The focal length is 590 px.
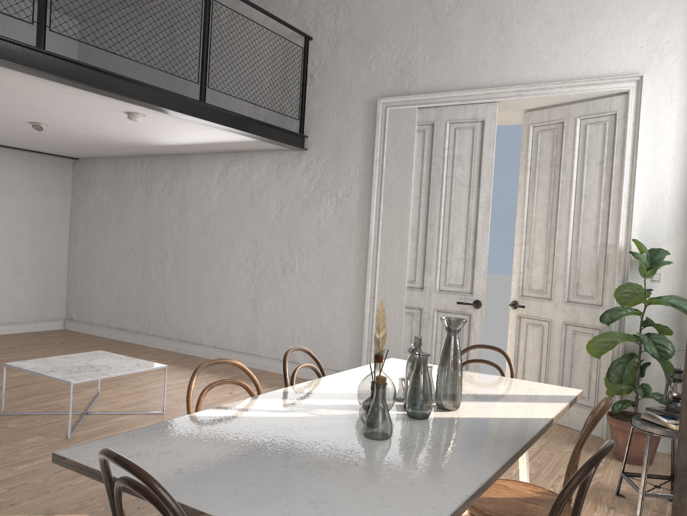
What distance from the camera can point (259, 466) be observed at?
5.72ft

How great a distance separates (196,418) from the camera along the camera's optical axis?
7.14ft

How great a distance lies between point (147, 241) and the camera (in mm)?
7749

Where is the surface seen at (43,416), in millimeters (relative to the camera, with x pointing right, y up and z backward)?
(-2292, -1175, -4552)

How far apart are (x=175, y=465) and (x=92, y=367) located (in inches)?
127

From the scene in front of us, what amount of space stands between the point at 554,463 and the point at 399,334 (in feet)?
6.59

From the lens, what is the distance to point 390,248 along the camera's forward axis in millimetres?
5878

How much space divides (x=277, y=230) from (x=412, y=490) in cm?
517

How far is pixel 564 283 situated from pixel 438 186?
1.44 m

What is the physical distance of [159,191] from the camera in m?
7.64

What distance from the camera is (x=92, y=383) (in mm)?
5646

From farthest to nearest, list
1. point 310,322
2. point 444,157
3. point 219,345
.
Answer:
1. point 219,345
2. point 310,322
3. point 444,157

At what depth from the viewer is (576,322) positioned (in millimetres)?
5088

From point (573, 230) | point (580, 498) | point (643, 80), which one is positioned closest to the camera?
point (580, 498)

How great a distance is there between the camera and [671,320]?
4.59 metres

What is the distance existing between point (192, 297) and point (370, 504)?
20.0 ft

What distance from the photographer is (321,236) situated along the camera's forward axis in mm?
6310

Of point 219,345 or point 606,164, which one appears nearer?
point 606,164

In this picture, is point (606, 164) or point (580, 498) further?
point (606, 164)

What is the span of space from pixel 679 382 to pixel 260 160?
4.77 metres

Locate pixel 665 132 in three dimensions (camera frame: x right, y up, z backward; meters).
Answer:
(2.50, 1.02, -4.63)

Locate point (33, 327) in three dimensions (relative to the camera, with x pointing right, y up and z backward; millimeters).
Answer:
(-4290, -891, -8244)

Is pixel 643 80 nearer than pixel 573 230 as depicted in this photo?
Yes
